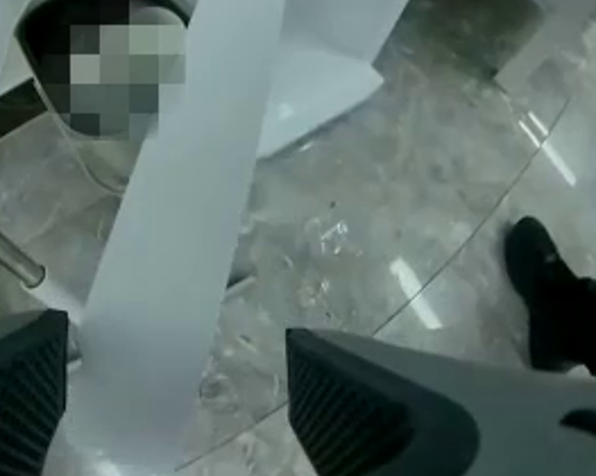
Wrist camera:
What's the distance from my viewpoint to the white cabinet door at (184,164)? 11.9 centimetres
Give the depth of the point at (53,230) relative to the camera. 44.9 centimetres
Which is the closer of the two, the point at (241,413) or the point at (322,413)? the point at (322,413)
Could you check if the point at (225,438) is closer to the camera than 87 centimetres? yes
Looking at this photo, is the point at (443,159) or the point at (298,218) farther from where the picture was taken? the point at (443,159)
How long would a straight line from the point at (225,438) to the point at (298,218) be? 34.0 centimetres
Estimate the camera's range to the point at (424,91). 68.4 centimetres
Estimate the distance that separates the point at (53,230) and the white cabinet door at (184,164). 47.1 centimetres
